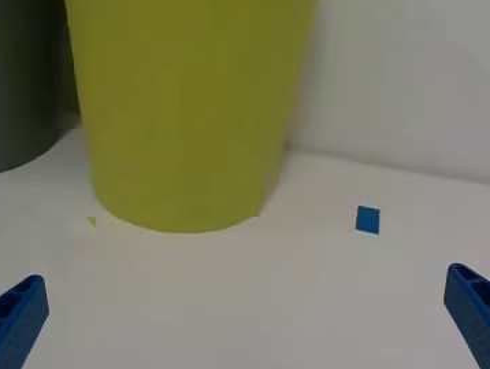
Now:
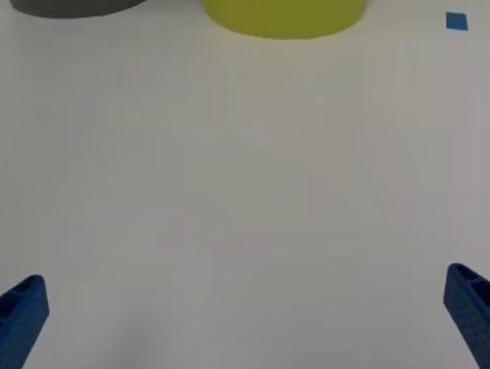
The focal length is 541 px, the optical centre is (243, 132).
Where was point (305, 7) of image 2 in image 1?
[198, 199]
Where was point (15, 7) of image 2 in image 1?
out of view
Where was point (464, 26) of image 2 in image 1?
[376, 226]
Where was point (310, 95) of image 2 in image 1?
[182, 317]
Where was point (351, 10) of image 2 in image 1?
[252, 200]
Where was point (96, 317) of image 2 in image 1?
out of view
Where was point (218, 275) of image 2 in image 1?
out of view
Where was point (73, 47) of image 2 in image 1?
out of view
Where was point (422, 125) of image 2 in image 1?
out of view
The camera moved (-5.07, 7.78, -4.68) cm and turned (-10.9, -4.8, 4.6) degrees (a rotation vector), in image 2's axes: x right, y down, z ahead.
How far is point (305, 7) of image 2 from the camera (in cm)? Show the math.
Match in image 1: (198, 199)
Lens distortion: small
Without the rotation = (198, 199) rotated by (10.9, 4.8, -4.6) degrees = (245, 97)
Disparity in y = 97 - 7 = 90 px
Pixels from centre = 97 - 132 = -35 px
Depth = (focal length * move down - pixels from centre * move ahead) / disparity = (541 * 7.78 - (-35) * (-4.68)) / 90 = (4208.98 - 163.8) / 90 = 4045.18 / 90 = 44.9 cm
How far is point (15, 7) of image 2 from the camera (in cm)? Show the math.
Match in image 1: out of view, so can't triangulate
Estimated depth: about 52.5 cm
